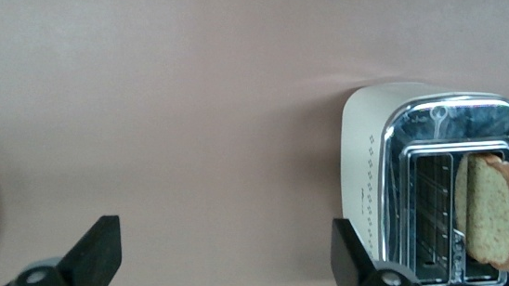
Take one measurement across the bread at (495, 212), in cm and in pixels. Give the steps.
Real size: about 10.8 cm
Endpoints: (493, 154), (498, 269)
Size in the image = sqrt((498 - 493)^2 + (269 - 154)^2) = 115 px
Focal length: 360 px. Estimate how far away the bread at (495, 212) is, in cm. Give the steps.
Depth = focal length * real size / size in the image = 360 * 10.8 / 115 = 33.8 cm
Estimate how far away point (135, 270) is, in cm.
54.9
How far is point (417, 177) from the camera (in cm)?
40.5
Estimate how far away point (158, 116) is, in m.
0.525
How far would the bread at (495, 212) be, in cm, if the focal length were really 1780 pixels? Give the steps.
Depth = focal length * real size / size in the image = 1780 * 10.8 / 115 = 167.2 cm
